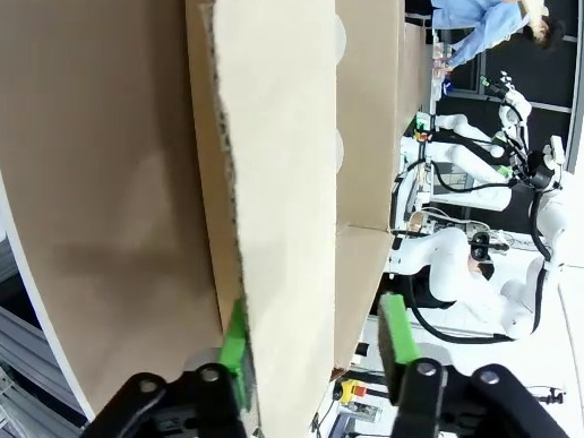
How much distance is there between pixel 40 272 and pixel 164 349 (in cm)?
12.2

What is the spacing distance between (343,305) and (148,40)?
11.44 inches

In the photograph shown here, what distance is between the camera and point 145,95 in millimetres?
218

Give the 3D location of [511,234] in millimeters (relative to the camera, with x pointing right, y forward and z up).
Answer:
(2894, 4912, -224)

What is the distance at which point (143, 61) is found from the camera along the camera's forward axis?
211 millimetres

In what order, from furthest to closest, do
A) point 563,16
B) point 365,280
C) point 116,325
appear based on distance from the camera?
point 563,16, point 365,280, point 116,325

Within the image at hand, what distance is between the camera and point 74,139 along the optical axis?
6.97 inches

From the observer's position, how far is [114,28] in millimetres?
185

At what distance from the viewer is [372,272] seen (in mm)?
440

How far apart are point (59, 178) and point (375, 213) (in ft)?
1.300

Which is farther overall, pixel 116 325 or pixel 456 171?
pixel 456 171

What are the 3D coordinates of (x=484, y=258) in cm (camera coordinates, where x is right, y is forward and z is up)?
(107.6, 211.8, -22.6)

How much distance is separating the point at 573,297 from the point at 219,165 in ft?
16.827

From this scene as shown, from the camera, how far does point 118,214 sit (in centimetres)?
21.3

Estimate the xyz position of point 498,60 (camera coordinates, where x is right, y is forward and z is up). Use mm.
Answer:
(2362, 4053, 1809)

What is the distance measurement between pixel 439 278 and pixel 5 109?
1.146 m

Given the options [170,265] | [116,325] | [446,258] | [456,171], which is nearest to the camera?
[116,325]

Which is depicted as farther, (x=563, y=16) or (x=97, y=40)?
(x=563, y=16)

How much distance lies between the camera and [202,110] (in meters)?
0.261

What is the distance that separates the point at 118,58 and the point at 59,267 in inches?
4.38

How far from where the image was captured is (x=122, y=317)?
22.5cm

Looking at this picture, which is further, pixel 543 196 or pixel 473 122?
pixel 473 122

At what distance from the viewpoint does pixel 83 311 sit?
0.195m
